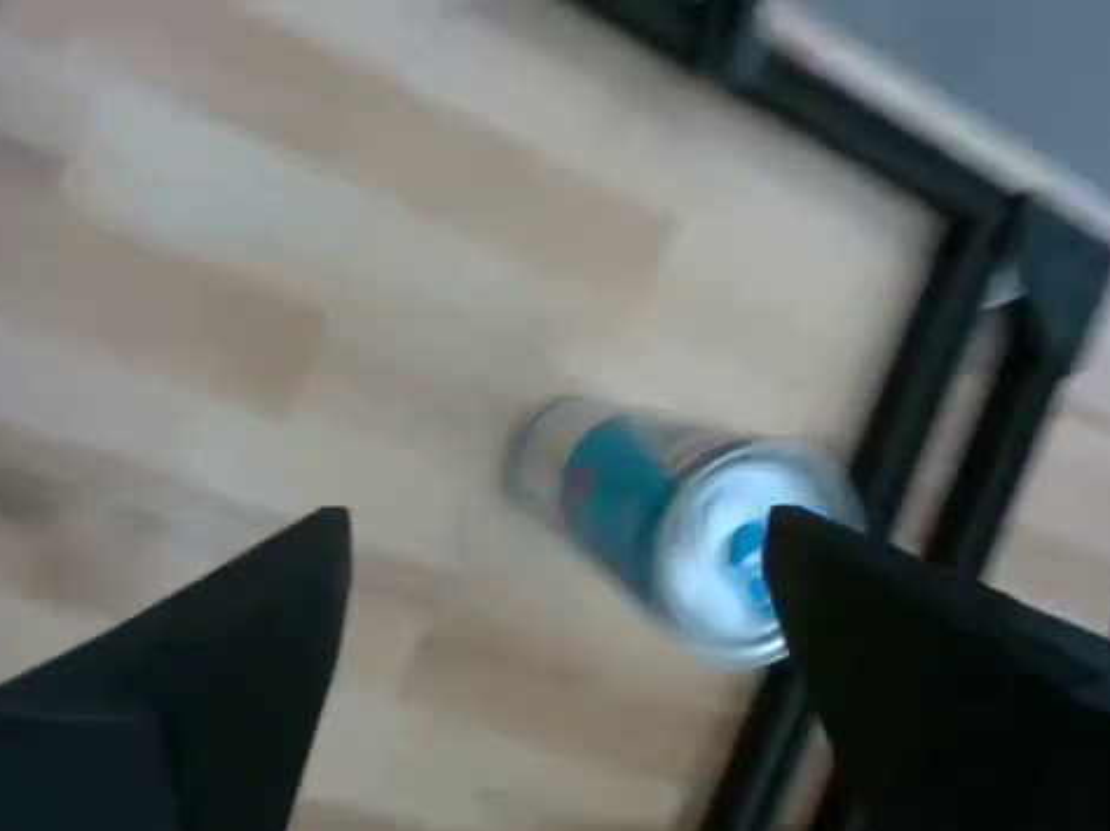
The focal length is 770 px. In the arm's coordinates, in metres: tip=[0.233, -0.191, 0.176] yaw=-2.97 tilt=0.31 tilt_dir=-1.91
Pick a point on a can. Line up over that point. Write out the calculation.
Can: pixel (684, 516)
Spot straight below the gripper: (454, 421)
Gap right in the picture ≈ 0.039 m
Gap up in the picture ≈ -0.010 m
Picture right, in the arm's axes = (cos(yaw), sin(yaw)) = (cos(-2.97), sin(-2.97)) = (-0.985, -0.171)
Picture up, in the arm's axes = (-sin(yaw), cos(yaw)) = (0.171, -0.985)
Move = gap right × picture right + gap up × picture up = 0.039 × (-0.985, -0.171) + (-0.010) × (0.171, -0.985) = (-0.040, 0.003) m
Target = tip + move = (0.233, -0.191) + (-0.040, 0.003) = (0.193, -0.188) m
Length of the move = √((-0.040)² + 0.003²) = 0.040 m
Lined up already (within 0.02 m)? 0.040 ≥ 0.02, so no
